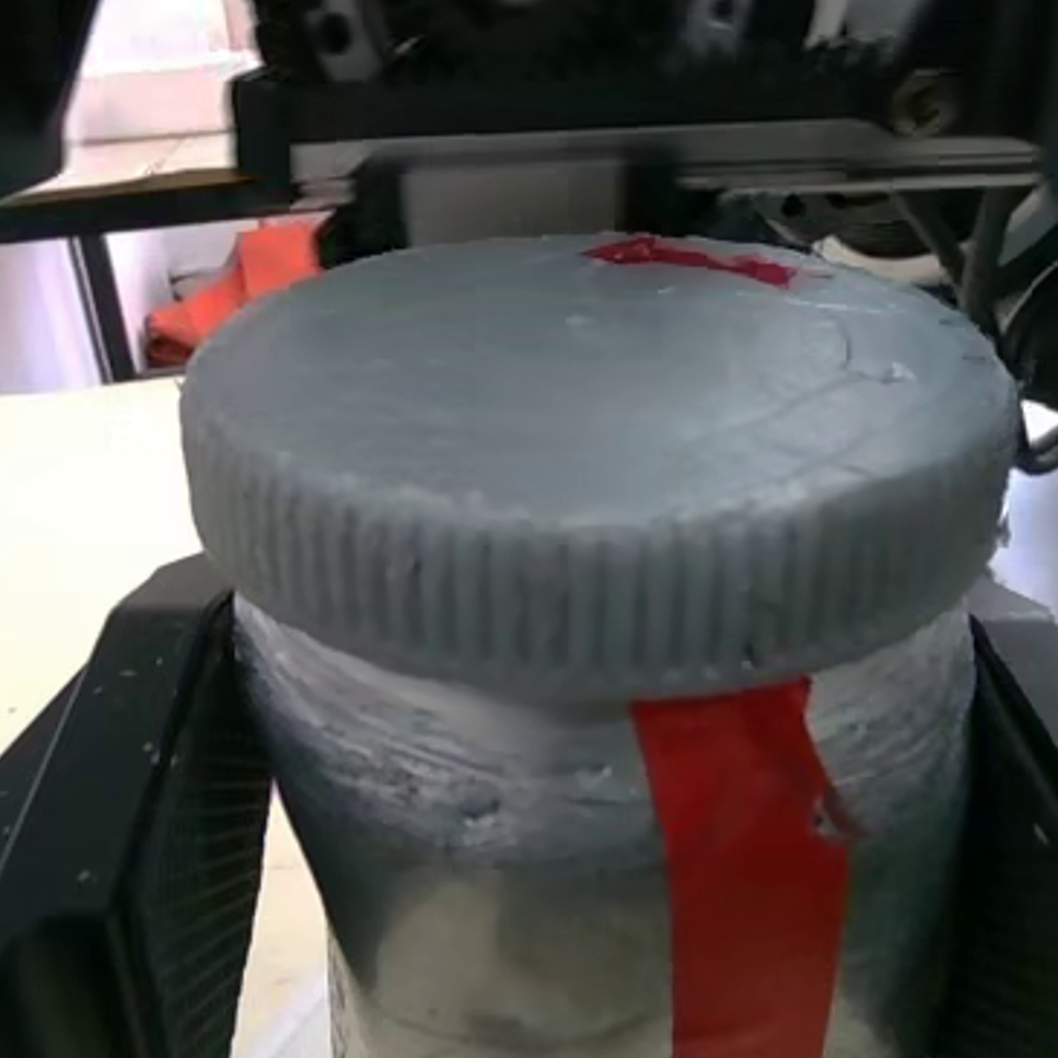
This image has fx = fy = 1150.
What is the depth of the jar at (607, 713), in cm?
7.1
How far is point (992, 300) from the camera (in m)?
0.264
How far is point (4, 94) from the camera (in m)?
0.090
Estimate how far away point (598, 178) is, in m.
0.103
